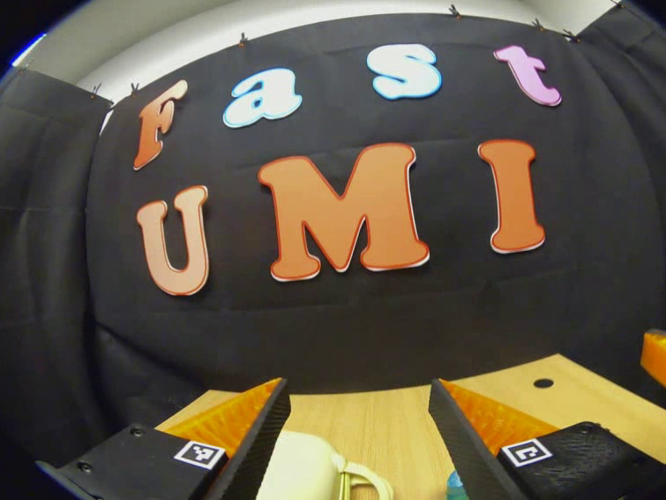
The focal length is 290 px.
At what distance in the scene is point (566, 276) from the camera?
1.893ft

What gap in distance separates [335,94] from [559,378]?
106.9 centimetres

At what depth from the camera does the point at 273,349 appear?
731mm

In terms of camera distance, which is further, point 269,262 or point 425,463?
point 269,262

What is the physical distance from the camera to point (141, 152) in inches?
30.65

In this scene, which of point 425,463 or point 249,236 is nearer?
point 425,463

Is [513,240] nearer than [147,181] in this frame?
Yes

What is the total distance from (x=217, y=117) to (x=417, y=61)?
61.7cm

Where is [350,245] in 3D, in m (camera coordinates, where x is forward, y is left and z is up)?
(0.672, -0.042, 0.013)

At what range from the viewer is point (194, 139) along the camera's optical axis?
0.73 m

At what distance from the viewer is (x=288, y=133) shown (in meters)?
0.69

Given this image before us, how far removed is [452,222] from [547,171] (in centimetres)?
33.4

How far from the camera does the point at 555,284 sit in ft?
1.92

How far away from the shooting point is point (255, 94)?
69.8cm

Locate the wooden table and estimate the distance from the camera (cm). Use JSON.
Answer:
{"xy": [394, 440], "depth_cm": 47.5}

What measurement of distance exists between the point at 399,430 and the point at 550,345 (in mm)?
514

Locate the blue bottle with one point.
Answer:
(455,496)

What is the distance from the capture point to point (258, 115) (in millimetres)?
696

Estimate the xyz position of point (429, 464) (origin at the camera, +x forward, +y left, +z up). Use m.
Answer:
(0.366, -0.171, -0.464)
